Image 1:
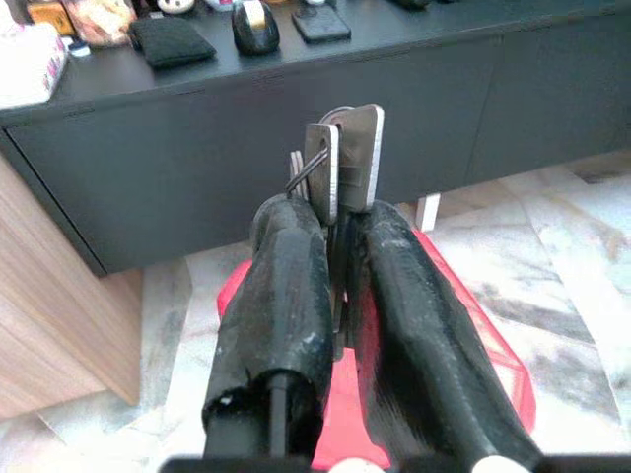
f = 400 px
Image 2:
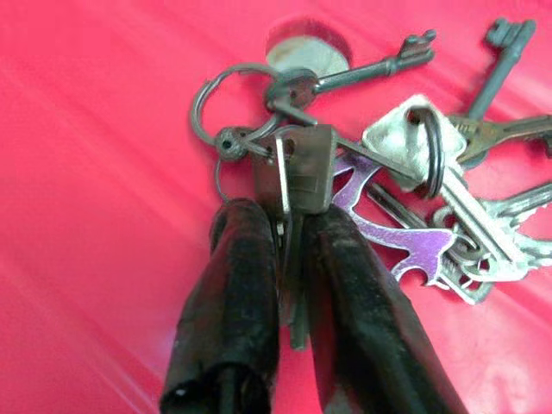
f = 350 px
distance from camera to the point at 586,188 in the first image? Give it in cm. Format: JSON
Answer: {"result_cm": 115.5}
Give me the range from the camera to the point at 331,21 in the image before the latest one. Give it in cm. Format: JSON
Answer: {"result_cm": 64.0}
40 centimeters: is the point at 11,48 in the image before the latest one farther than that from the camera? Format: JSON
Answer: {"result": true}
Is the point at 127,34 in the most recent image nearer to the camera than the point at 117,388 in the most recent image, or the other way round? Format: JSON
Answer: {"result": "point at 117,388 in the most recent image"}
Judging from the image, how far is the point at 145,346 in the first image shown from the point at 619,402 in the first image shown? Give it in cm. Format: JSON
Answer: {"result_cm": 98.9}
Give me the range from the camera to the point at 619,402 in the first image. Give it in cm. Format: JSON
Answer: {"result_cm": 76.0}
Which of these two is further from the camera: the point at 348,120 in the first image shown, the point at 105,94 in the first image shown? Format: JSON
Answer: {"result": "point at 105,94 in the first image shown"}
